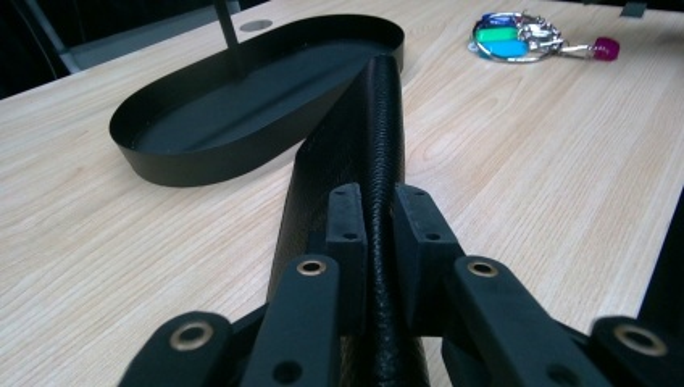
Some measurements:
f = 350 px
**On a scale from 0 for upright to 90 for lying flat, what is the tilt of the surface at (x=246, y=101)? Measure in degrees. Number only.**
90

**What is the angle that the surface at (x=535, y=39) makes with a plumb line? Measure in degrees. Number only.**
78

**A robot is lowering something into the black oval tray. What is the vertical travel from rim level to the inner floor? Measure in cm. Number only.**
2.8

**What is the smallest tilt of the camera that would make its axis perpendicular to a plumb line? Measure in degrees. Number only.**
43

